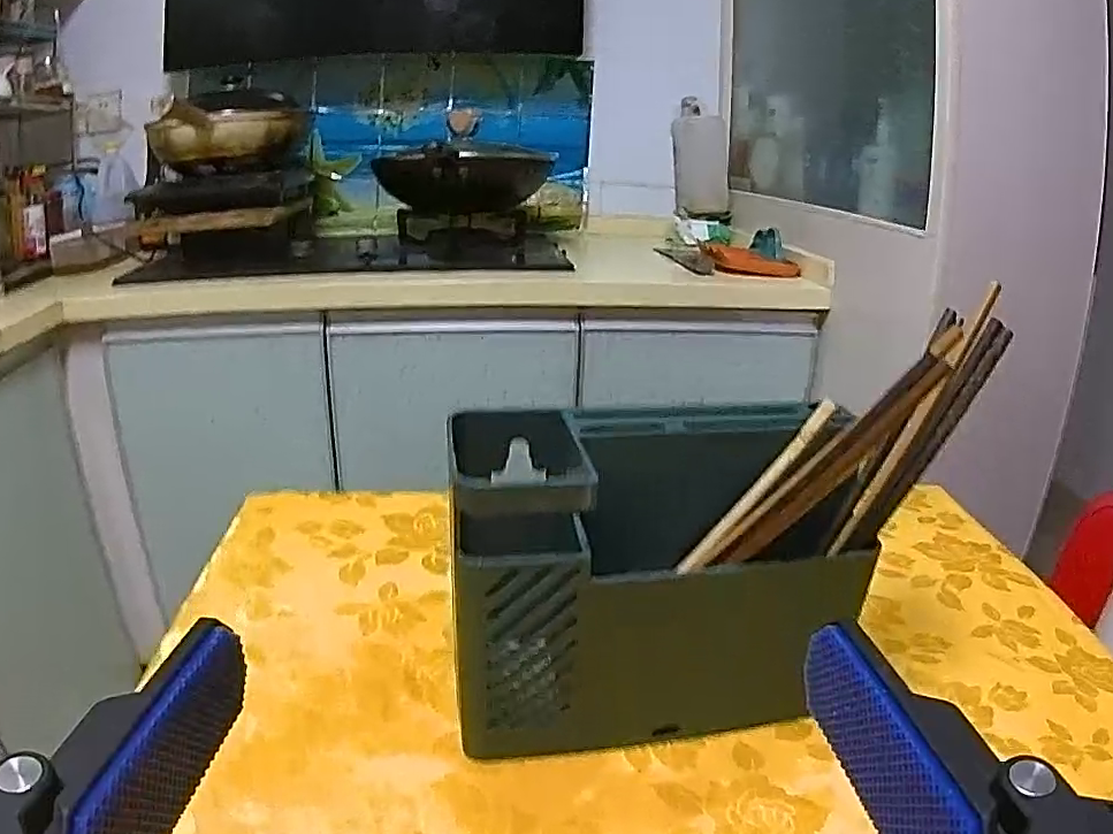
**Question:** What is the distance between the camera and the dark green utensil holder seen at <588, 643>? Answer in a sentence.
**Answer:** In this image, the depth of the dark green utensil holder seen at <588, 643> is roughly 31.2 centimetres.

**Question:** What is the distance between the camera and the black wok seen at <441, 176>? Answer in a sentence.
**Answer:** In this image, the depth of the black wok seen at <441, 176> is roughly 104.7 centimetres.

